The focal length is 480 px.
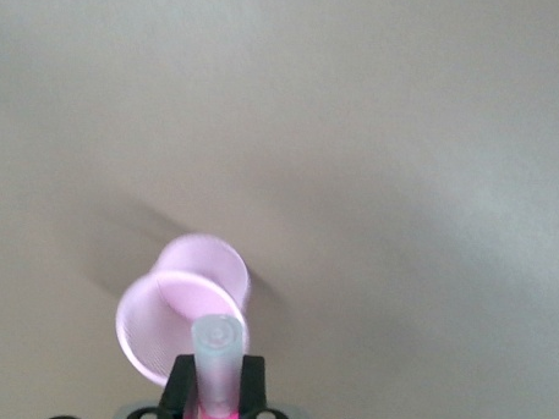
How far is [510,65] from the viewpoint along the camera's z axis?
1.212 ft

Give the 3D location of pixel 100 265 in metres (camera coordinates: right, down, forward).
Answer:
(-0.158, 0.050, 0.409)

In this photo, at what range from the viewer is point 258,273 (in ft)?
1.349

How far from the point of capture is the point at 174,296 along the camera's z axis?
16.10 inches

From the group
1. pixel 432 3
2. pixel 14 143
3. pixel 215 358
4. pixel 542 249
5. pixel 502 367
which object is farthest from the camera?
pixel 502 367

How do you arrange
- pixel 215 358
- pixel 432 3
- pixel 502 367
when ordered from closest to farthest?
pixel 215 358
pixel 432 3
pixel 502 367

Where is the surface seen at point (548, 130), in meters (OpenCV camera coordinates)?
(0.208, -0.061, 0.382)

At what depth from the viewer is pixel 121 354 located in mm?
431

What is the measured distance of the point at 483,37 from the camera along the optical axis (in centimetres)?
36.4

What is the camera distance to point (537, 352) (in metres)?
0.431

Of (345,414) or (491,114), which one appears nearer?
(491,114)

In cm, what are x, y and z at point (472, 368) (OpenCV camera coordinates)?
(17.5, 14.4, 43.5)

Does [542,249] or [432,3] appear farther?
[542,249]

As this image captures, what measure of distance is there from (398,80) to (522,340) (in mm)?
255

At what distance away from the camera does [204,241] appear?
387 mm

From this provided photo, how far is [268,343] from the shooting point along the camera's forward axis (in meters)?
0.428

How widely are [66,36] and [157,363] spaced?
0.261 meters

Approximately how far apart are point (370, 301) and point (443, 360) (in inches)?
3.58

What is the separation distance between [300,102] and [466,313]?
233 mm

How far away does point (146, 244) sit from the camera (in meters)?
0.404

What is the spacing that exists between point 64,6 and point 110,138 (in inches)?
4.11

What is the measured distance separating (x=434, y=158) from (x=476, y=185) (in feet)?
0.136

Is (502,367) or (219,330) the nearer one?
(219,330)
